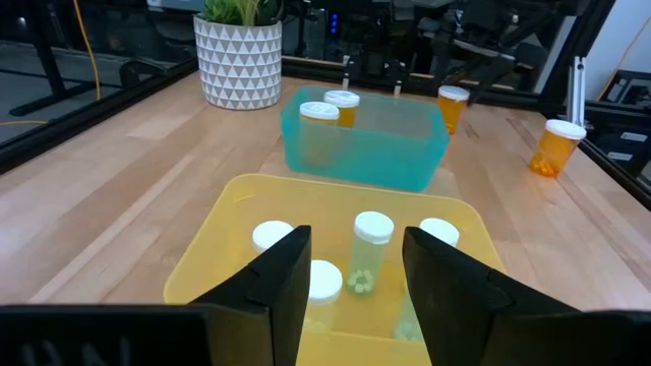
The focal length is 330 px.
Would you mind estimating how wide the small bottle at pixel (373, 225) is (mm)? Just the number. 22
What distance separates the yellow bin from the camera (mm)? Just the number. 263
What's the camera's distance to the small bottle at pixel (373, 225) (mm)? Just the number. 226
